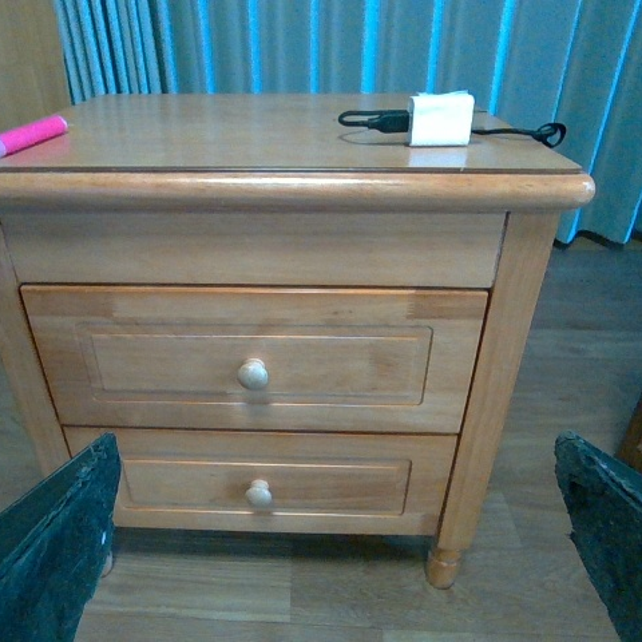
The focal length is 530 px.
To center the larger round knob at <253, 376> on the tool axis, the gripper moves 3 cm left and 19 cm down.
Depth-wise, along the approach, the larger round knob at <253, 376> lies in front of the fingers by 29 cm.
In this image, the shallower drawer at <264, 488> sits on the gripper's left.
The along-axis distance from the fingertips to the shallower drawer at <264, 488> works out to 30 cm.
